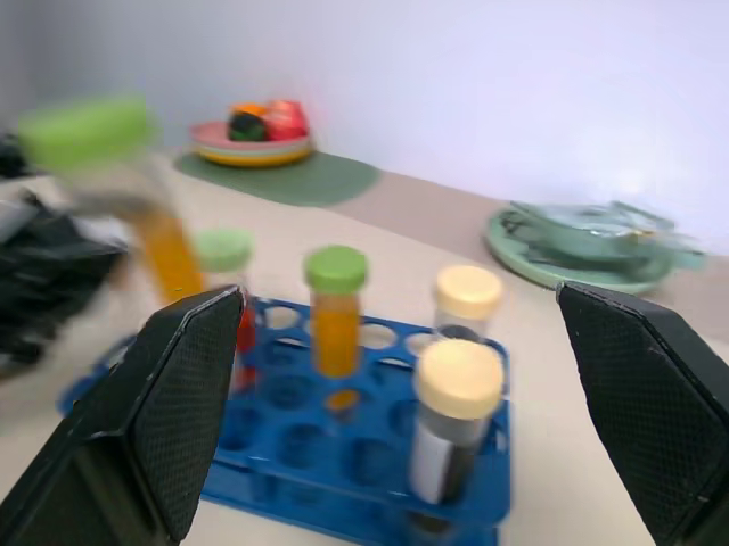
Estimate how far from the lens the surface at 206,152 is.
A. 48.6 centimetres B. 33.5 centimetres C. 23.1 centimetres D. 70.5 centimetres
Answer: D
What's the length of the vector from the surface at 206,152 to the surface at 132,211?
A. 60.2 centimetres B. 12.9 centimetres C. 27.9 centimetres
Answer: A
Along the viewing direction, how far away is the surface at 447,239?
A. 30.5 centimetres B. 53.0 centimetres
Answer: B
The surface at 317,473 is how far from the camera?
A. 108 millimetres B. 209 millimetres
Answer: B
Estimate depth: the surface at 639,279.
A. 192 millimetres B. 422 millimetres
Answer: B
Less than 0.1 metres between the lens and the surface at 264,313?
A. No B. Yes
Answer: A
